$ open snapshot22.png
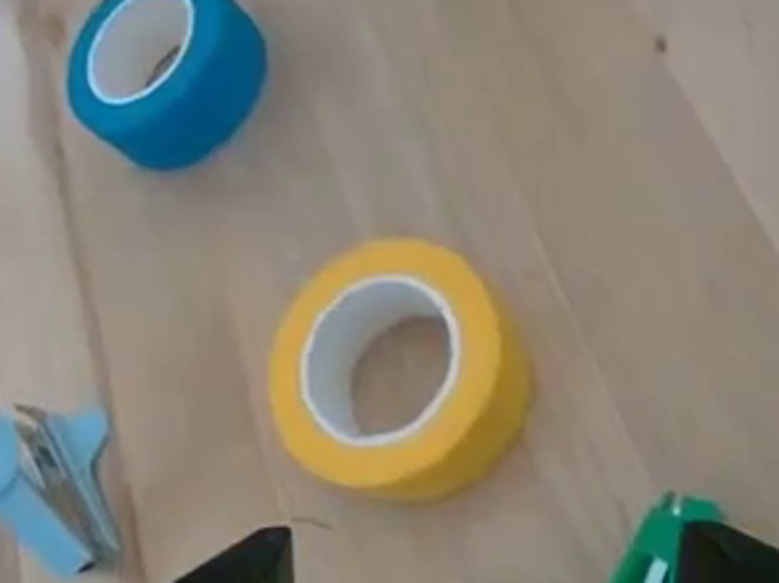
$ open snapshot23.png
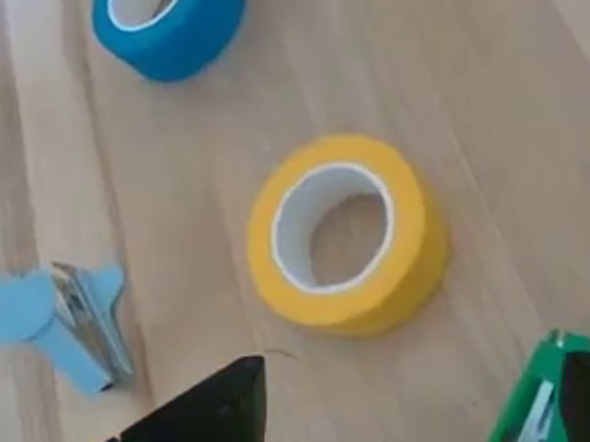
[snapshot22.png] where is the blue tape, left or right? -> Left
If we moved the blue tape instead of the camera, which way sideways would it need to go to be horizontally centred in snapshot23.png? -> Right
